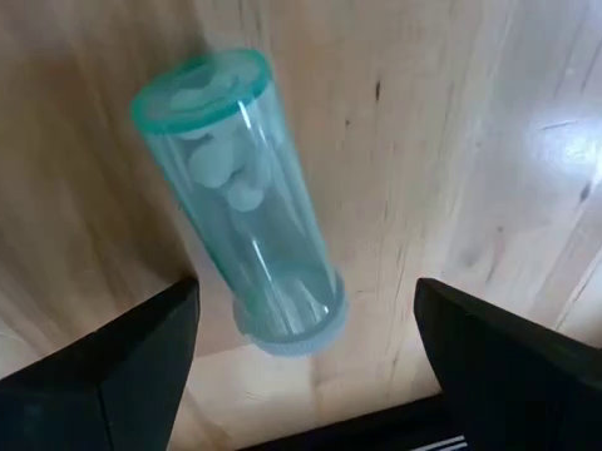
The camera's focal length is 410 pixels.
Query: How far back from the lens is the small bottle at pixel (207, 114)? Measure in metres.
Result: 0.061
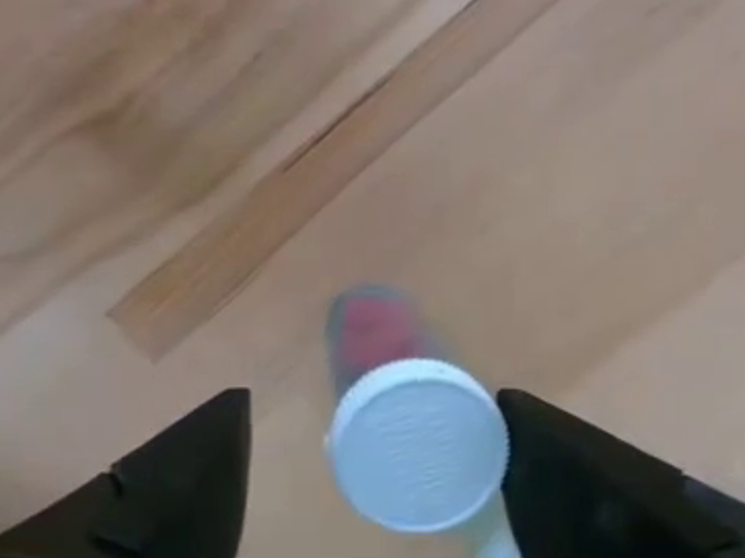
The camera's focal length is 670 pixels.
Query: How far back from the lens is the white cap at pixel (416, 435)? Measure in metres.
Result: 0.101
